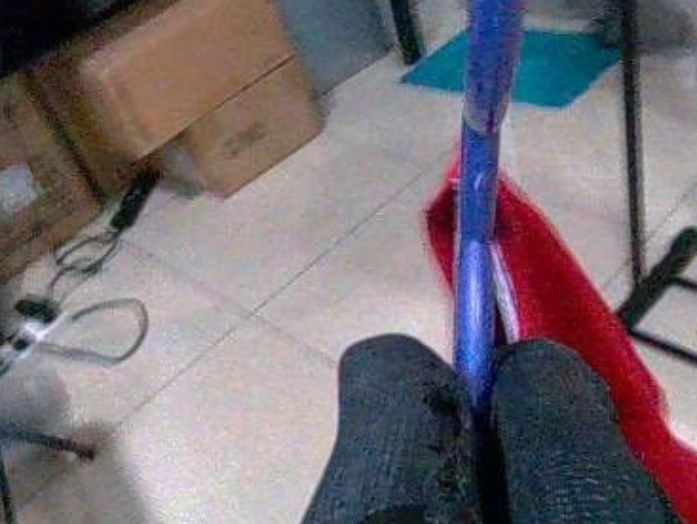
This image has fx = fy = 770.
> How big is the depth gap between the spot at pixel (639, 297) and the spot at pixel (530, 439)? Answer in millimeters.
956
> hey which is further back, the spot at pixel (635, 145) or the spot at pixel (272, 299)
spot at pixel (272, 299)
> Tell me which of the spot at pixel (175, 390) and the spot at pixel (395, 498) is more distant from the lens.
spot at pixel (175, 390)
> The spot at pixel (245, 336) and the spot at pixel (272, 299): distance? Answer in millimeters.
88
> Is the spot at pixel (245, 336) out past 950 millimeters from the camera?
yes
> Not the pixel distance, the real one: how far is the spot at pixel (530, 439) from the spot at pixel (639, 297)? Answer in millimeters.
1031
